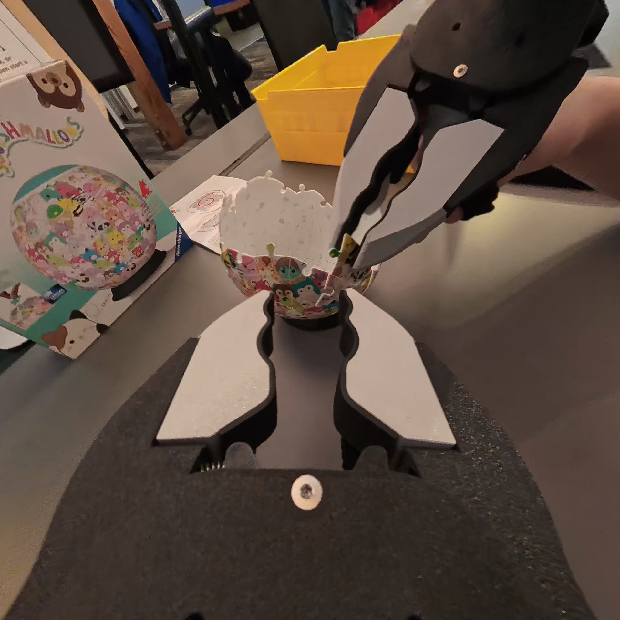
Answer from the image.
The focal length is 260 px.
Tell me the distance between the camera and the surface at (609,221). [inches] A rough figure will do. Digits only. Answer: 10
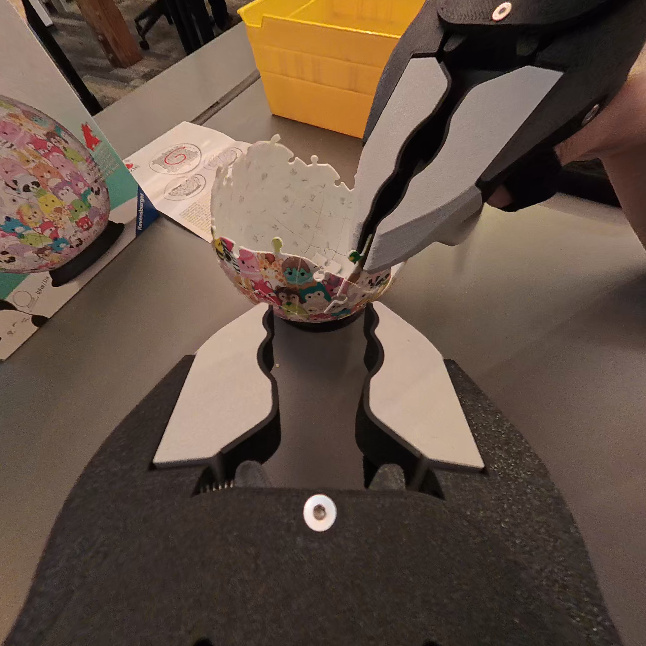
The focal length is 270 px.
Tell me the distance between the camera and the surface at (618,628). [inches] A rough figure will do. Digits only. Answer: 5
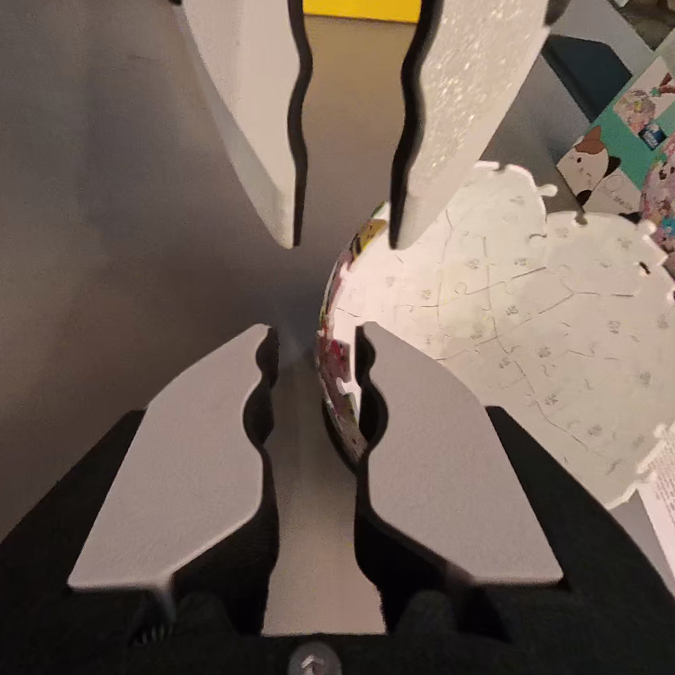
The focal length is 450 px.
Tell me the distance between the camera and the surface at (668,309). [inches] A rough figure will do. Digits only. Answer: 7
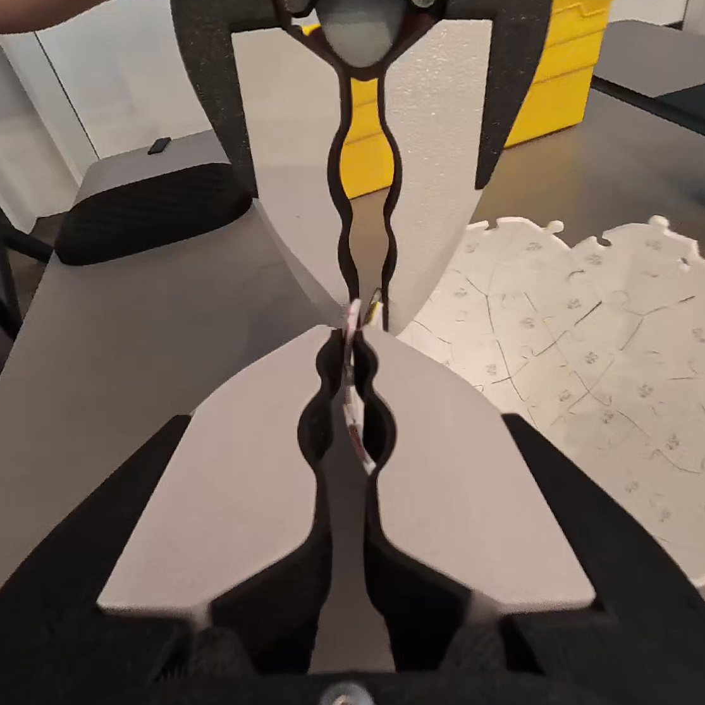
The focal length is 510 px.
Tell me the distance between the camera and the surface at (677,395). [inches] A rough figure will do. Digits only. Answer: 7
